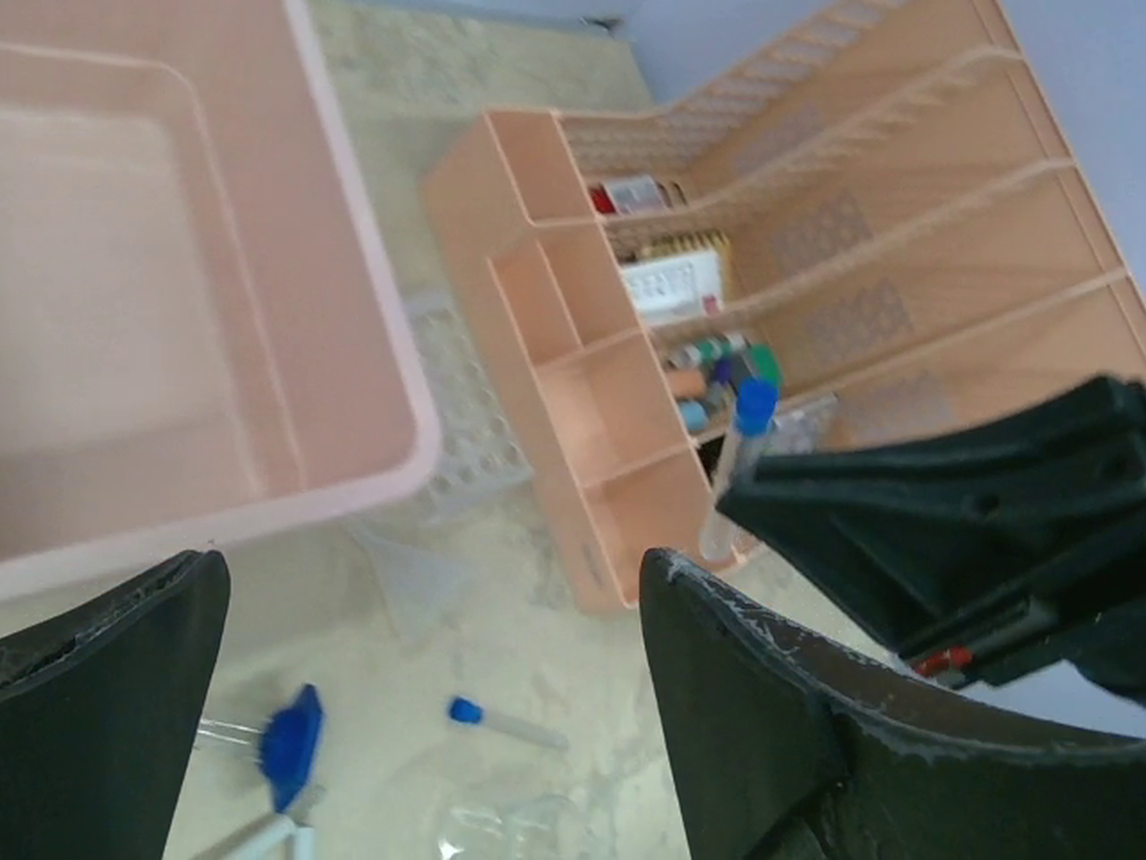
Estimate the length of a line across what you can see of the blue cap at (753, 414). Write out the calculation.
Actual size ≈ 1.9 cm
Edges: (748, 436), (762, 381)
Apparent size = √((762 − 748)² + (436 − 381)²) = 57 px
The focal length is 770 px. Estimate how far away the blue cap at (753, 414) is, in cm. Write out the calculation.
Depth = focal length × actual size / apparent size = 770 × 1.9 / 57 = 25.7 cm
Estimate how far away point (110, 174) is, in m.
0.420
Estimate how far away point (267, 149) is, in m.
0.373
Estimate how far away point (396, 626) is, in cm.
44.1
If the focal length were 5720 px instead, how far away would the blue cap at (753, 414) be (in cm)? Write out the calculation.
Depth = focal length × actual size / apparent size = 5720 × 1.9 / 57 = 190.7 cm
